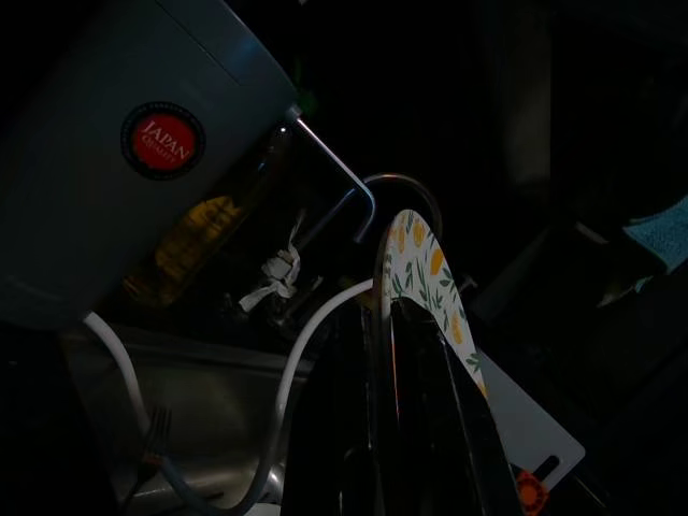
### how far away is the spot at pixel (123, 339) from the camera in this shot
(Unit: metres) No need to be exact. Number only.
0.40

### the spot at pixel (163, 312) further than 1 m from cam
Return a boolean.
false

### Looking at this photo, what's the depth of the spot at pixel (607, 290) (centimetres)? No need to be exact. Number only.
70

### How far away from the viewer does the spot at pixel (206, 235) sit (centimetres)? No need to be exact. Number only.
42

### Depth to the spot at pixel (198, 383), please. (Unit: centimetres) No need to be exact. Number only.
50

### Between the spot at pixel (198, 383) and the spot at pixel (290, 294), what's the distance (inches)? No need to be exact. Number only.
6

